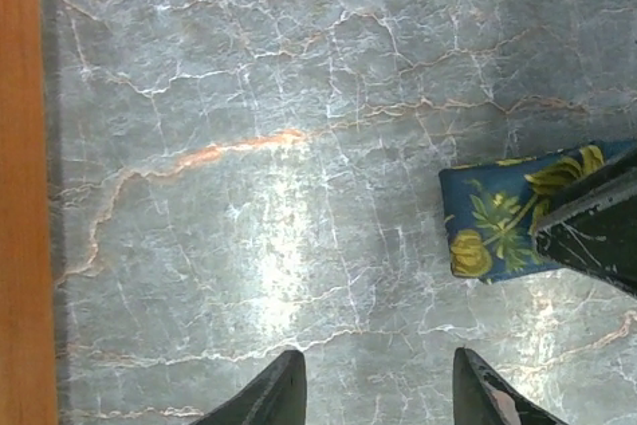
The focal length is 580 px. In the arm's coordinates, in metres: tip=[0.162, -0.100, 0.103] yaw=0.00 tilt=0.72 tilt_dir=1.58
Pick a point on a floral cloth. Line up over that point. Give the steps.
Floral cloth: at (499, 195)
Where the gripper would land: (380, 299)
Error right in the picture ≈ 0.041 m
Error up in the picture ≈ 0.043 m
Picture right, in the arm's axes = (cos(yaw), sin(yaw)) = (cos(0.00), sin(0.00)) = (1.000, 0.000)
Picture up, in the arm's axes = (-sin(yaw), cos(yaw)) = (0.000, 1.000)
Move = error right × picture right + error up × picture up = 0.041 × (1.000, 0.000) + 0.043 × (0.000, 1.000) = (0.041, 0.043) m
Goal = tip + move = (0.162, -0.100) + (0.041, 0.043) = (0.203, -0.057) m
Distance to move = √(0.041² + 0.043²) = 0.059 m
Lined up before moving (within 0.02 m)? 0.059 ≥ 0.02, so no
